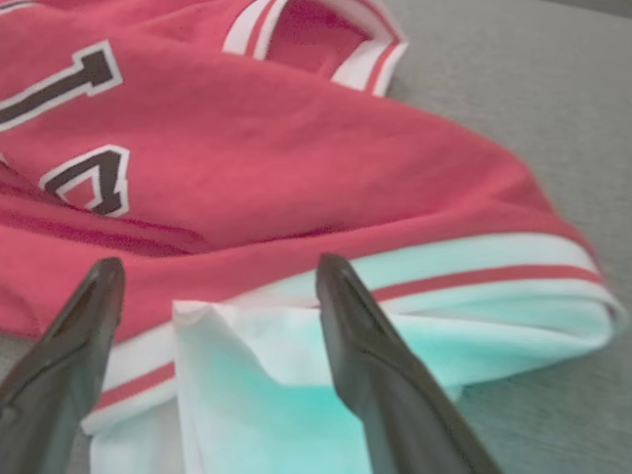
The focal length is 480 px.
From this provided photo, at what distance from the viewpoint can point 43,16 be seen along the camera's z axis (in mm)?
130

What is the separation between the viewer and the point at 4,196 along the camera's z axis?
0.140m

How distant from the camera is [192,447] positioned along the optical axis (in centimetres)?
10.9

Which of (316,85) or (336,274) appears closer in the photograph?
(336,274)

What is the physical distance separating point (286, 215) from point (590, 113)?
0.161 meters

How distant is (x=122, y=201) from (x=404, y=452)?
9.7 centimetres

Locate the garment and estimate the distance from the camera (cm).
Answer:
(173,136), 13.6 cm

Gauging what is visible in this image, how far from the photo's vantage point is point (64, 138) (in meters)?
0.131

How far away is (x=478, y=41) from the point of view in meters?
0.255

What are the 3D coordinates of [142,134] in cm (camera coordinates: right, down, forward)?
(-5.0, -3.0, 13.4)

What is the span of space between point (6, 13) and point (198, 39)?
2.78 inches

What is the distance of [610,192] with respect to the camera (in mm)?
200

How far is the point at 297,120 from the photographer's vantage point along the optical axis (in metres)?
0.140

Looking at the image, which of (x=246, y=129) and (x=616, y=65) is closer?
(x=246, y=129)

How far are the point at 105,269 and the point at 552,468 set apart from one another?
0.124m

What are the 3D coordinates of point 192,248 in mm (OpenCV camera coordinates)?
(-36, 4, 139)

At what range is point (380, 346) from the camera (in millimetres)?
85

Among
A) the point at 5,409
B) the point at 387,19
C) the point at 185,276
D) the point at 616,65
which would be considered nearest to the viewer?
the point at 5,409
